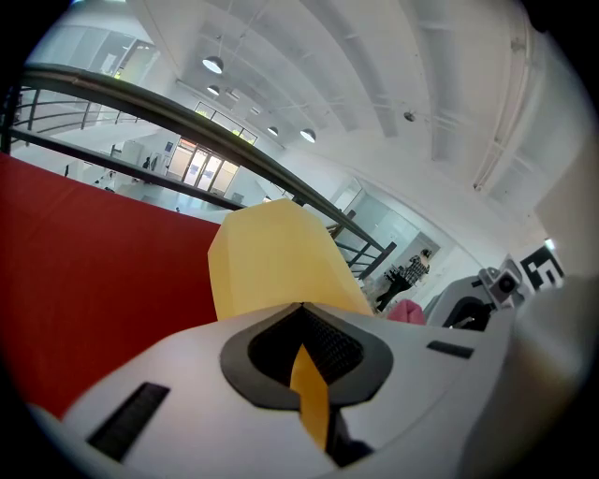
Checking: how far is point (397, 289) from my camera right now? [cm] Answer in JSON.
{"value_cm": 252.1}
